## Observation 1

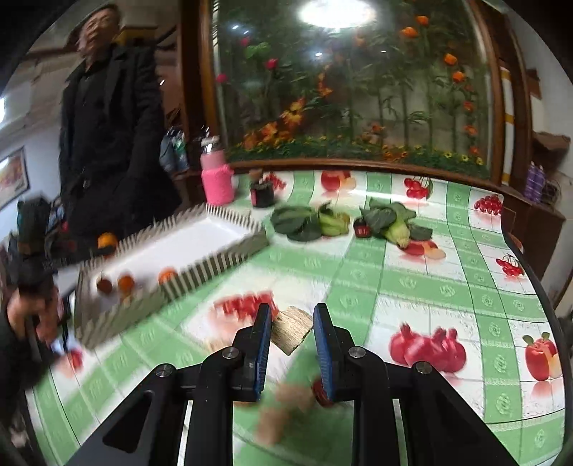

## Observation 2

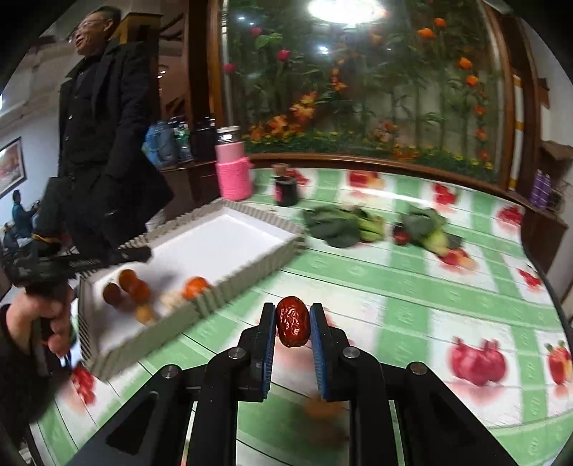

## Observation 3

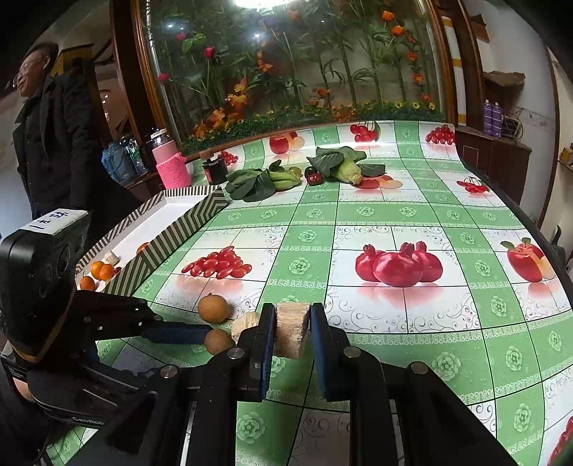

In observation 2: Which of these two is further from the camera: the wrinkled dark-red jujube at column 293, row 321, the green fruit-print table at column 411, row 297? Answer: It would be the green fruit-print table.
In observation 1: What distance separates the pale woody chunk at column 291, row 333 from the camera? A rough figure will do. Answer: Its depth is about 120 millimeters.
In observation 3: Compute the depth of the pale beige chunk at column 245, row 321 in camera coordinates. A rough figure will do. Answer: Somewhere near 150 millimeters.
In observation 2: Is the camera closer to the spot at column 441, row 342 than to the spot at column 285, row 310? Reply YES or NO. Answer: NO.
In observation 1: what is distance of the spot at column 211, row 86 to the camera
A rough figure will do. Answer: Roughly 1118 millimeters.
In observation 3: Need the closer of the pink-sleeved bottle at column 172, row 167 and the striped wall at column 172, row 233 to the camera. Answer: The striped wall.
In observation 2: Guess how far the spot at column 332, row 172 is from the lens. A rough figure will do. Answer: Depth: 511 millimeters.
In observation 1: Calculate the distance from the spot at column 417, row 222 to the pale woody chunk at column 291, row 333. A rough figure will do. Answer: roughly 402 millimeters
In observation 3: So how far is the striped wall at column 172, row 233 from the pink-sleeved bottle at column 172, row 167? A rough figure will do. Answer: Approximately 323 millimeters.
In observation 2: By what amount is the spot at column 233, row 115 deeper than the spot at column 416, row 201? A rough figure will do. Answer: It's 802 millimeters deeper.
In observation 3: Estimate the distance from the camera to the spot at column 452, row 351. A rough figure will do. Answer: 117 millimeters from the camera.
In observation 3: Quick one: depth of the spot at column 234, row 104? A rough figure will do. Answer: The spot at column 234, row 104 sits about 1052 millimeters away.
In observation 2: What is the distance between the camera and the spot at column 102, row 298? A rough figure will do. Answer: It's about 250 millimeters away.
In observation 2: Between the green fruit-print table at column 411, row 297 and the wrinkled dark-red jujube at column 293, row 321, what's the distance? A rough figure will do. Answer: It comes to 195 millimeters.
